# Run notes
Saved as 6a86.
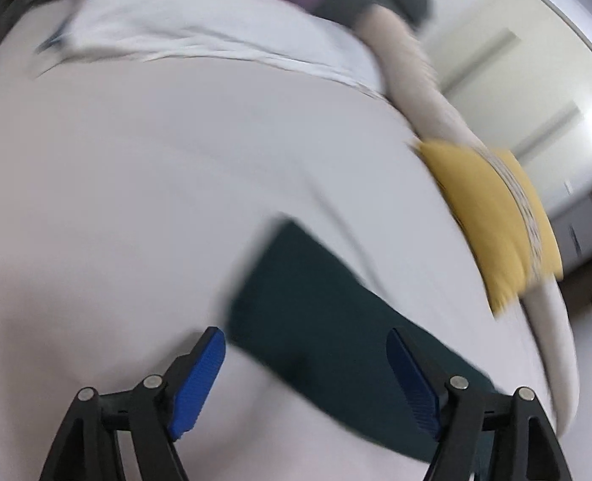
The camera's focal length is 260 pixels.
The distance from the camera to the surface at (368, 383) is 6.1 inches.
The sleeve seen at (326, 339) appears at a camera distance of 6.6 inches.
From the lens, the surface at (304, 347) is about 6.2 inches away.
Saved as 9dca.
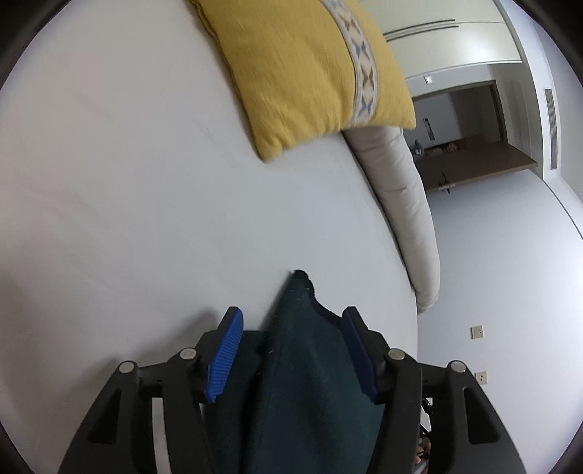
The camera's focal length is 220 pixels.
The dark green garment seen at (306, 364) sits 6.8 inches from the camera.
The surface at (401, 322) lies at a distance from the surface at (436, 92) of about 99.6 inches.
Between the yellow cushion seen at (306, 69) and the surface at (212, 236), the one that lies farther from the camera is the yellow cushion seen at (306, 69).
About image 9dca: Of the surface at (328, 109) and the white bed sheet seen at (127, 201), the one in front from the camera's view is the white bed sheet seen at (127, 201).
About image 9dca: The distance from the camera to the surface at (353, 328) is 3.8 inches.
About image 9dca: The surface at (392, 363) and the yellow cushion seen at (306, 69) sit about 10.9 inches from each other.
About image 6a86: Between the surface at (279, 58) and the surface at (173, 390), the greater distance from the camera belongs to the surface at (279, 58).
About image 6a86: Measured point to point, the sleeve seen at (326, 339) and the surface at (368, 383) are 1.7 inches apart.
